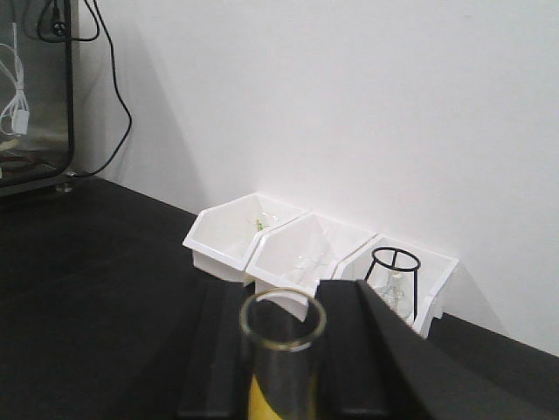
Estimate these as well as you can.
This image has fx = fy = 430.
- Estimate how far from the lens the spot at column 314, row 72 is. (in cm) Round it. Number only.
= 89
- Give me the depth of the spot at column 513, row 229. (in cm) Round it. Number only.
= 75
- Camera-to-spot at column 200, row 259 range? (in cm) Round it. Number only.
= 87
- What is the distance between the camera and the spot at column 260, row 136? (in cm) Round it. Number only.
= 100
